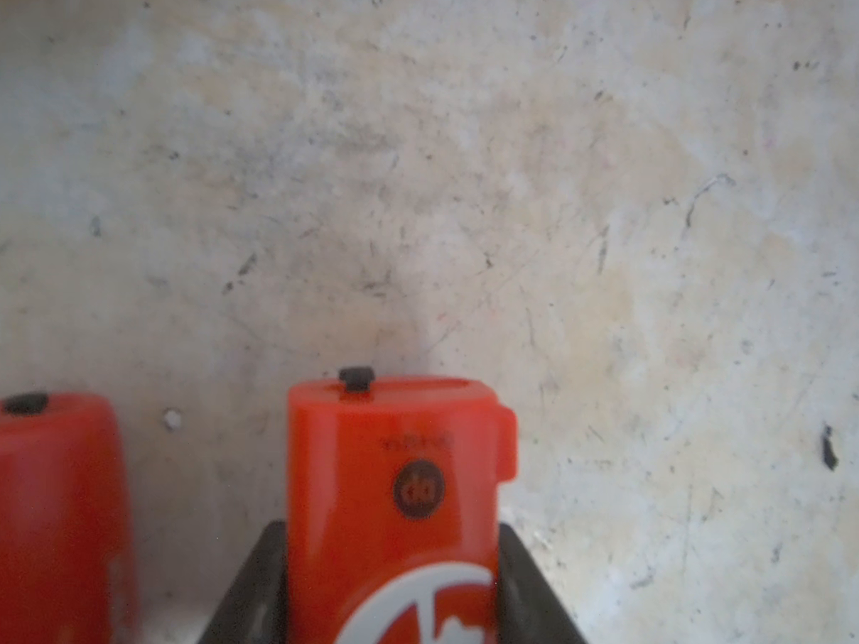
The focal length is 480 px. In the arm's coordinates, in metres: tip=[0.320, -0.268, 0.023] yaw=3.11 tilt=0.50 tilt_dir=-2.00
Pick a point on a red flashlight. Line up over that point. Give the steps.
Red flashlight: pixel (393, 463)
Spot straight below the gripper: (376, 536)
Error right in the picture: about -0.004 m
Error up in the picture: about 0.025 m
Picture right, in the arm's axes = (cos(yaw), sin(yaw)) = (cos(3.11), sin(3.11)) = (-1.000, 0.032)
Picture up, in the arm's axes = (-sin(yaw), cos(yaw)) = (-0.032, -1.000)
Move = error right * picture right + error up * picture up = -0.004 * (-1.000, 0.032) + 0.025 * (-0.032, -1.000) = (0.003, -0.025) m
Goal = tip + move = (0.320, -0.268) + (0.003, -0.025) = (0.323, -0.293) m
Distance to move = sqrt(0.003^2 + (-0.025)^2) = 0.025 m
Lined up already (within 0.02 m)? 0.025 >= 0.02, so no
